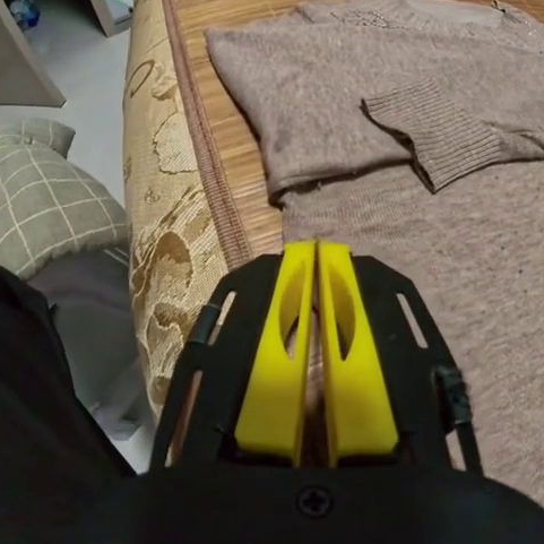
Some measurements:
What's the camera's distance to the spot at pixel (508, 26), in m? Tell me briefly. Roughly 0.298m from the viewpoint.
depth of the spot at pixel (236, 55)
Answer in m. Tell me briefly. About 0.265m.
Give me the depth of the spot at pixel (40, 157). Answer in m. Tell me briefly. Around 0.318m.
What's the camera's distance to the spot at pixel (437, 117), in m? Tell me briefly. 0.231m or so.
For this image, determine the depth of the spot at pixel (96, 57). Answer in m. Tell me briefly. Looks like 1.413m.
